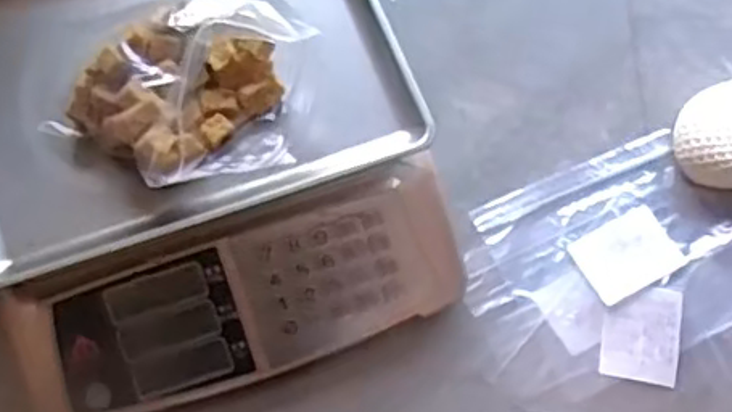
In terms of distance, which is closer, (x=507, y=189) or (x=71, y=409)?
(x=71, y=409)

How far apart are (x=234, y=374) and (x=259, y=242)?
104 mm

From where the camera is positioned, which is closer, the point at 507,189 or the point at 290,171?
the point at 290,171

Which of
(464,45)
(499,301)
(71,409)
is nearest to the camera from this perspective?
(71,409)

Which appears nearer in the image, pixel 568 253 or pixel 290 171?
pixel 290 171

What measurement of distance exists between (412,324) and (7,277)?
306 millimetres

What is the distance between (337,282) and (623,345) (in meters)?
0.235

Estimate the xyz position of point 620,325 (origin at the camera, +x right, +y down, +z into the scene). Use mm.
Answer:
(204, 96, 752)

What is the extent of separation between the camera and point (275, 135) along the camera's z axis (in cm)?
69.1

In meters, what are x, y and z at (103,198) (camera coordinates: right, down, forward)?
(-0.193, -0.005, 0.690)

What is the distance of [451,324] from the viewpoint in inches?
29.52

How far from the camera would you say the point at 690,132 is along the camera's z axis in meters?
0.801

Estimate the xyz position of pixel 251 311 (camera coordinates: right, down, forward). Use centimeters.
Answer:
(-8.5, 7.9, 69.8)

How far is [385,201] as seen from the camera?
0.712 metres

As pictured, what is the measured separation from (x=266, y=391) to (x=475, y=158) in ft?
0.868

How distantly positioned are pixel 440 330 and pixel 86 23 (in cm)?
37.0

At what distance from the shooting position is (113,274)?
2.201 feet

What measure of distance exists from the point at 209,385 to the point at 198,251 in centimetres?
10.5

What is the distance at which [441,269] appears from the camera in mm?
735

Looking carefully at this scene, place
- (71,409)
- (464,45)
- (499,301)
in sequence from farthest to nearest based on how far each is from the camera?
(464,45) → (499,301) → (71,409)

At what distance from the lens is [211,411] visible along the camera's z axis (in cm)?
72.2

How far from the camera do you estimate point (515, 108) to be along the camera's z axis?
83.5cm

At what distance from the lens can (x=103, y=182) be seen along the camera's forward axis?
2.266 feet
